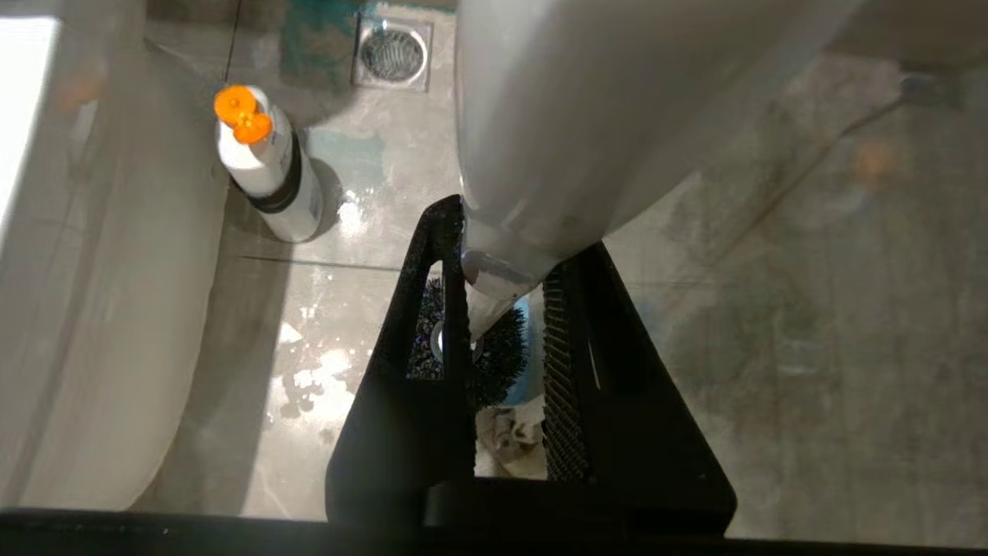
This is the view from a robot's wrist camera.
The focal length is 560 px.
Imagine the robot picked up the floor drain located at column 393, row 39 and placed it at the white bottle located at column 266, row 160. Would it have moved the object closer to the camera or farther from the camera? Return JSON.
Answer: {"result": "closer"}
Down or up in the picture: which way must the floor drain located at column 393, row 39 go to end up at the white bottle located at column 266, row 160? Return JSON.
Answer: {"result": "down"}
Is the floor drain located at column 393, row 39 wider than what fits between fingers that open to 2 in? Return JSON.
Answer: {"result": true}
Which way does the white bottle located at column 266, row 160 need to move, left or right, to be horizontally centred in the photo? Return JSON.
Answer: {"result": "right"}
